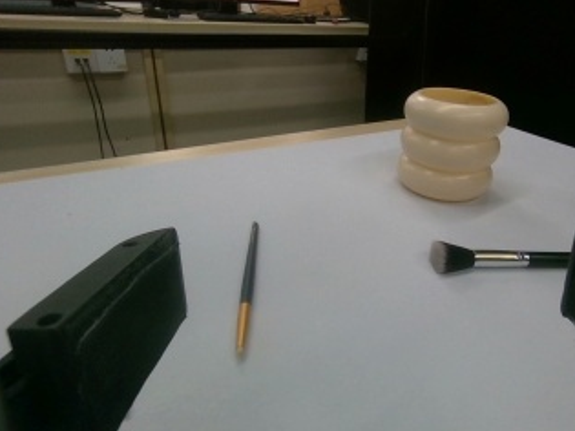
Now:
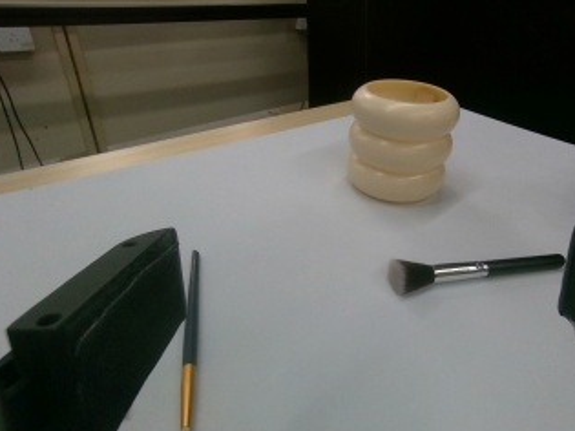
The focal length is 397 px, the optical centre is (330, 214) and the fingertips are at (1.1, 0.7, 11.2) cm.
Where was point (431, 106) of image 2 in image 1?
[480, 109]
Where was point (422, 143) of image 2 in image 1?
[471, 143]
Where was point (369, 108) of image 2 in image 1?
[421, 110]
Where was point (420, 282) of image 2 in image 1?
[460, 263]
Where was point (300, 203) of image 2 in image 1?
[351, 195]
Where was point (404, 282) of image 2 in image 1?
[444, 260]
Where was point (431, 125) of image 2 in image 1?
[480, 125]
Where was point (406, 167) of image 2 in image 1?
[454, 165]
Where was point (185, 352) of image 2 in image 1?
[243, 292]
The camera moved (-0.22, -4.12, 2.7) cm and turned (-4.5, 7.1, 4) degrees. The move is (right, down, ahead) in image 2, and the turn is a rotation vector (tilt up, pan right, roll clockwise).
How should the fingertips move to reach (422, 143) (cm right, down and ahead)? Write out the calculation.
In image 1: (471, 143)
Lens distortion: small
Corrected for the turn = (471, 143) rotated by (4.5, -7.1, -4) degrees = (413, 105)
Parallax in y = 105 − 143 = -38 px
Pixels from centre = 105 − 214 = -109 px
Depth = (focal length × move down − pixels from centre × move ahead) / parallax = (397 × (-4.12) − (-109) × 2.7) / (-38) = (-1635.64 − (-294.3)) / (-38) = -1341.34 / (-38) = 35.3 cm
Right of the camera = (x − centre x) × depth / focal length = (422 − 330) × 35.3 / 397 = 8.2 cm
Down from the camera = (y − centre y) × depth / focal length = (143 − 214) × 35.3 / 397 = -6.3 cm
Offset = (right, down, depth) − fingertips = (8.2, -6.3, 35.3) − (1.1, 0.7, 11.2) = (7.1, -7.0, 24.1) cm
Is that point where the fingertips would close? no
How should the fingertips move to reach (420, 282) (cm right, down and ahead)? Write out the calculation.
In image 1: (460, 263)
Lens distortion: small
Corrected for the turn = (460, 263) rotated by (4.5, -7.1, -4) degrees = (409, 223)
Parallax in y = 223 − 282 = -59 px
Pixels from centre = 223 − 214 = 9 px
Depth = (focal length × move down − pixels from centre × move ahead) / parallax = (397 × (-4.12) − 9 × 2.7) / (-59) = (-1635.64 − 24.3) / (-59) = -1659.94 / (-59) = 28.1 cm
Right of the camera = (x − centre x) × depth / focal length = (420 − 330) × 28.1 / 397 = 6.4 cm
Down from the camera = (y − centre y) × depth / focal length = (282 − 214) × 28.1 / 397 = 4.8 cm
Offset = (right, down, depth) − fingertips = (6.4, 4.8, 28.1) − (1.1, 0.7, 11.2) = (5.3, 4.1, 16.9) cm
Is that point where the fingertips would close? no
